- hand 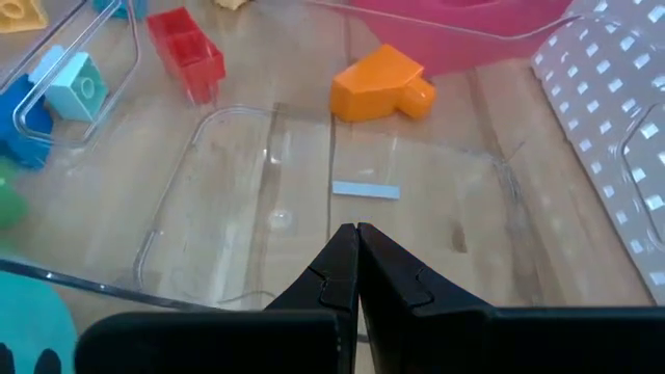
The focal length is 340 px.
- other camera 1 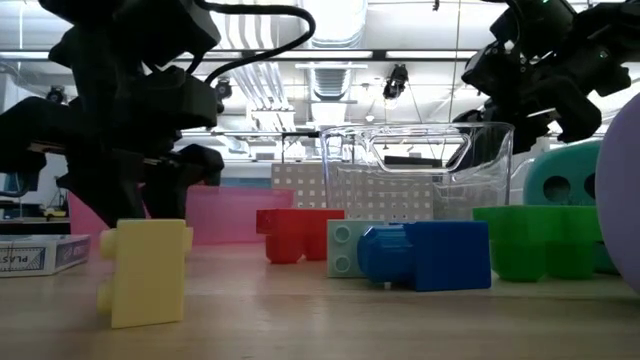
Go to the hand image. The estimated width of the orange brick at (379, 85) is 7.1 centimetres.
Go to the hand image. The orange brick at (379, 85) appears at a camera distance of 23.8 centimetres.
